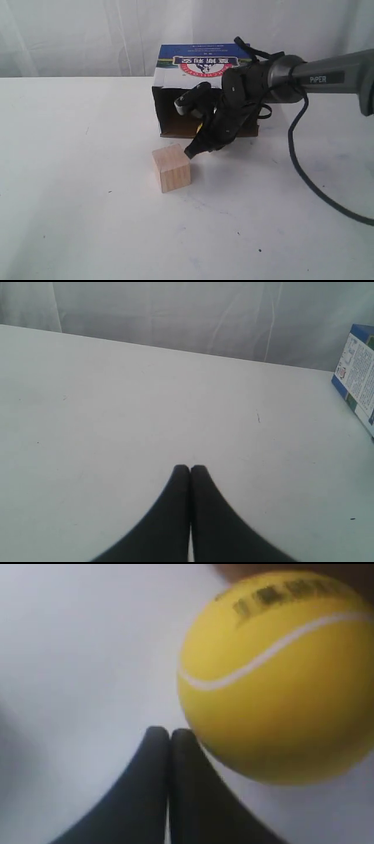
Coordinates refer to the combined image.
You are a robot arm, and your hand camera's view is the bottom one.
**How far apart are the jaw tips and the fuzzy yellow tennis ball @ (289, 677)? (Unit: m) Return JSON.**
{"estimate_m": 0.047}

